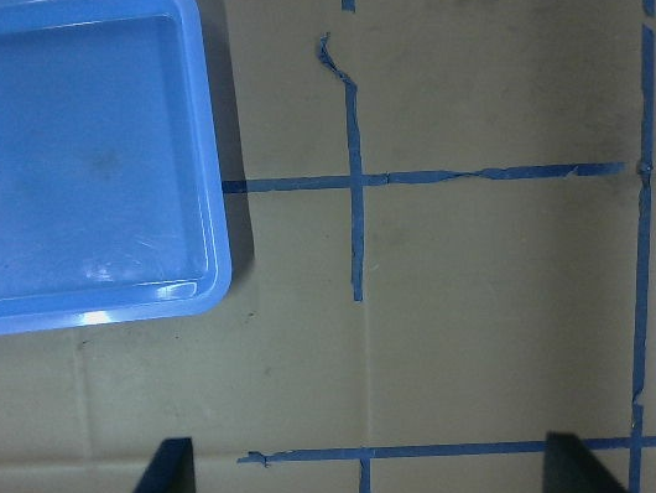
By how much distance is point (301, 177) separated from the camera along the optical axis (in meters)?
0.475

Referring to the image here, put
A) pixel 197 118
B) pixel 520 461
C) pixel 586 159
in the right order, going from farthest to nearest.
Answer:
1. pixel 520 461
2. pixel 586 159
3. pixel 197 118

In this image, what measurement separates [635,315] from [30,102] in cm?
53.5

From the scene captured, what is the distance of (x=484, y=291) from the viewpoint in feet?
1.602

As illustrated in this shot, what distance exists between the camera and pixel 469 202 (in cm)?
47.7

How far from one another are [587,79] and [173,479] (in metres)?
0.453

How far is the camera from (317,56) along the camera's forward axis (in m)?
0.461

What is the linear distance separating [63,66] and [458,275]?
1.205 ft

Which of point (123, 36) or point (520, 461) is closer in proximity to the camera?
point (123, 36)

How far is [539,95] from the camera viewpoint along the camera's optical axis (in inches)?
18.27

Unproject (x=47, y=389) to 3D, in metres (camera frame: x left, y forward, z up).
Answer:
(0.247, 0.506, -0.126)

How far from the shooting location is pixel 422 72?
46.2 cm

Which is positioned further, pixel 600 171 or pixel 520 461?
pixel 520 461

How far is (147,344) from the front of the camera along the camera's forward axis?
49.9 cm

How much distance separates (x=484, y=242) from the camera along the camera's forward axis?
18.98 inches

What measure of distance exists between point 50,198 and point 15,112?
0.247ft

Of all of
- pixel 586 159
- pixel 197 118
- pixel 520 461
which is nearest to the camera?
pixel 197 118

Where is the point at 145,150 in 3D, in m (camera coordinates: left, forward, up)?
(0.151, 0.473, 0.079)

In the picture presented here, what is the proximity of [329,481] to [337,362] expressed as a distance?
111 millimetres

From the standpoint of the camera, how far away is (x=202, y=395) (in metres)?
0.505

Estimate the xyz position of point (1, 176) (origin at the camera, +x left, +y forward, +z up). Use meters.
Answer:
(0.272, 0.477, 0.058)

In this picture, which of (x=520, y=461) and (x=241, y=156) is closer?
(x=241, y=156)

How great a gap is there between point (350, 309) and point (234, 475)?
7.25 inches
